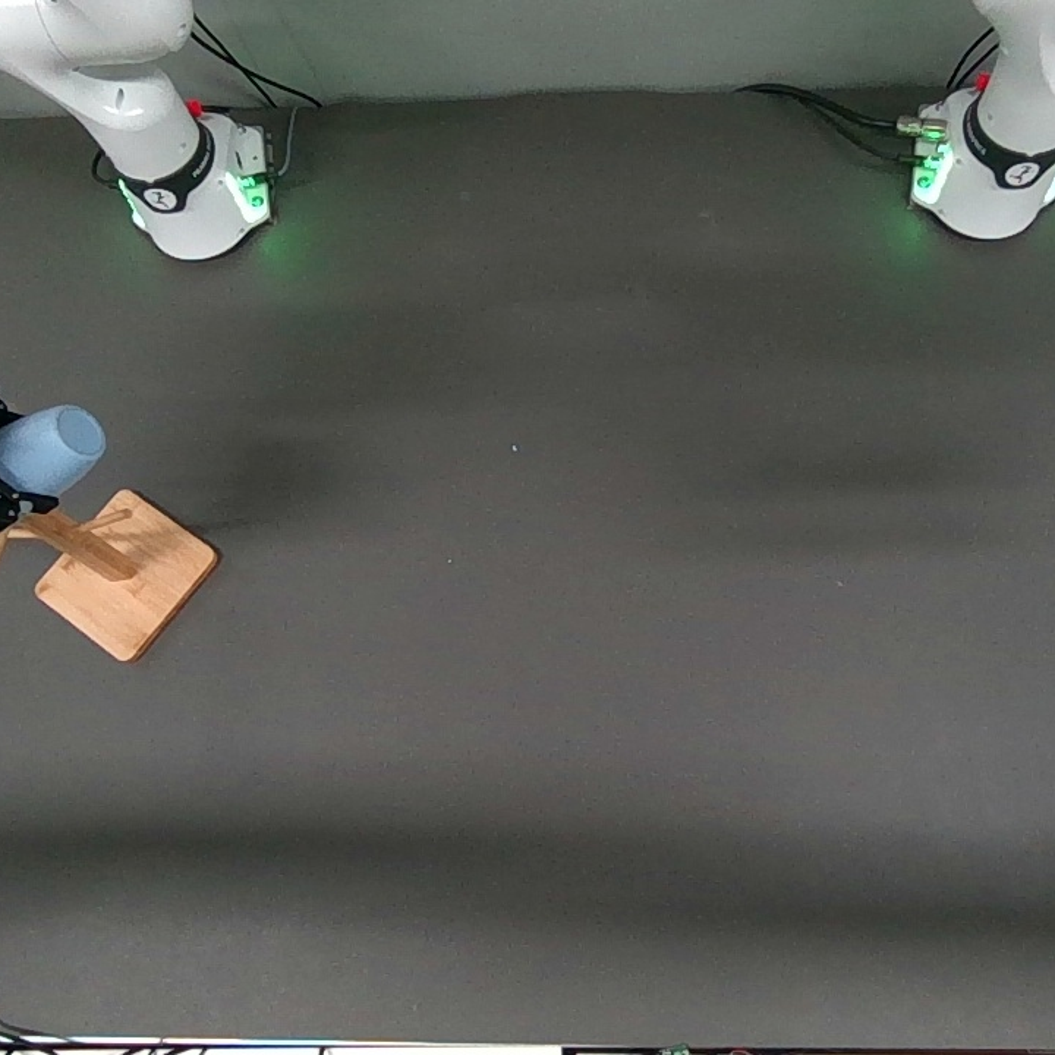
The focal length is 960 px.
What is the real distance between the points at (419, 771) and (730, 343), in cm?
63.1
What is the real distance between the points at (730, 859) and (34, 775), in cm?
74.9
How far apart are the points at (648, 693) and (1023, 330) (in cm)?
64.9
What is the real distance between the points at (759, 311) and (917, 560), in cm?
36.7
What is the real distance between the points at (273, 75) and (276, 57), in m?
0.024
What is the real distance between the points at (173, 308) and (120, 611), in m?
0.411
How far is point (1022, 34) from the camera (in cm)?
96.8
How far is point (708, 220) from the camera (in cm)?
124.3
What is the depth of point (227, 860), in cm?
99.7
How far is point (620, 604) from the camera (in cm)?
108.0
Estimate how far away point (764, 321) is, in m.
1.197
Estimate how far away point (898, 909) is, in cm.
95.5
